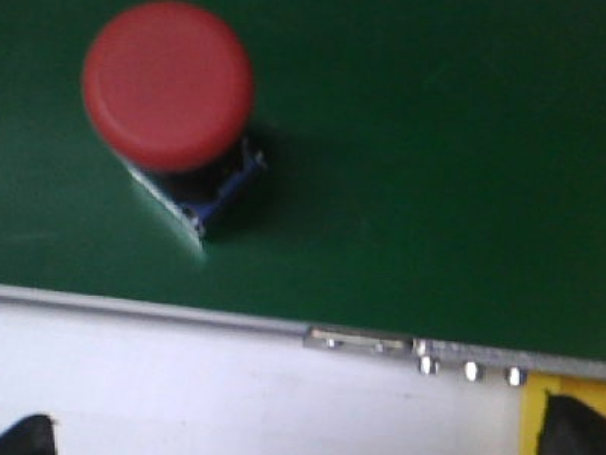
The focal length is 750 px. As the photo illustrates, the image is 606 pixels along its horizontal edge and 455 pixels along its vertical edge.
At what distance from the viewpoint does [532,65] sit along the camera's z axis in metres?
0.256

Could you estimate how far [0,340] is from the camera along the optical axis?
297mm

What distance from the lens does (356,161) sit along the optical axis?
0.808ft

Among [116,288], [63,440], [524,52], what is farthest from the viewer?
[63,440]

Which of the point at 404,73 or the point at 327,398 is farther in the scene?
the point at 327,398

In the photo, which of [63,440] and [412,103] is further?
[63,440]

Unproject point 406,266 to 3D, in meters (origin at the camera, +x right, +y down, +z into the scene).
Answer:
(0.033, 0.012, 0.240)

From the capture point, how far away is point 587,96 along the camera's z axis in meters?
0.254

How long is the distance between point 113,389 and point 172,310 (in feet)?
0.256

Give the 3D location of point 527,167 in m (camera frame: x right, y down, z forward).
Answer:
(0.074, -0.020, 0.248)

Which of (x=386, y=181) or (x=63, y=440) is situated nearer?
(x=386, y=181)

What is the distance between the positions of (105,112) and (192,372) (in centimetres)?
15.6

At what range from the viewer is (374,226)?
0.795 ft

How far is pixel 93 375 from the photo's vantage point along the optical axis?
29.5 centimetres

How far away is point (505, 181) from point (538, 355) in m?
0.057

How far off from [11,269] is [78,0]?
92 mm

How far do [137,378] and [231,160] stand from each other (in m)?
0.138

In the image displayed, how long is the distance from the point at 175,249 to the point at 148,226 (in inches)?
0.45

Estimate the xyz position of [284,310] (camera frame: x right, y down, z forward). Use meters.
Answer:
(-0.006, 0.026, 0.236)

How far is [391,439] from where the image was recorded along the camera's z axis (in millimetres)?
294

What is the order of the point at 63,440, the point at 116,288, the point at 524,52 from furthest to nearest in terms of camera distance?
1. the point at 63,440
2. the point at 524,52
3. the point at 116,288

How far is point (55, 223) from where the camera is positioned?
23.7 cm

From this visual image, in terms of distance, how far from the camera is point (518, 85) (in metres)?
0.254
